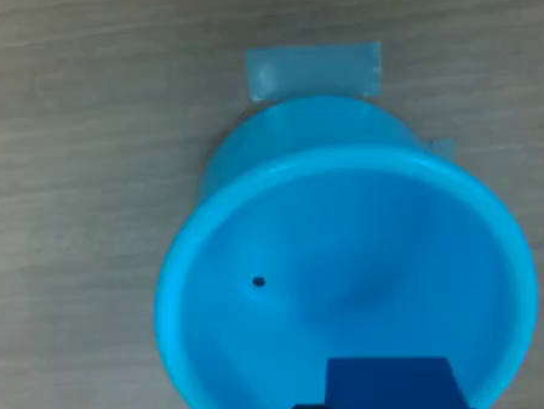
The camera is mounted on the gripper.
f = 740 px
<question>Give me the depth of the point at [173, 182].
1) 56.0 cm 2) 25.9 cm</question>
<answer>2)</answer>
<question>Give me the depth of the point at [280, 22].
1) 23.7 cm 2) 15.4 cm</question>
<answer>1)</answer>
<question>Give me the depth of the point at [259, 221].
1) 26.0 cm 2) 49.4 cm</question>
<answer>1)</answer>
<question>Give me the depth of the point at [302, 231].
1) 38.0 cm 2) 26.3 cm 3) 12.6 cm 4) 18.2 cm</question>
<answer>2)</answer>
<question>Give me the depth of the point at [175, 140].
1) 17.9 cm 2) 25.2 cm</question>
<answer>2)</answer>
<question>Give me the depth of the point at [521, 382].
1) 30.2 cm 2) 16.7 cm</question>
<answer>1)</answer>
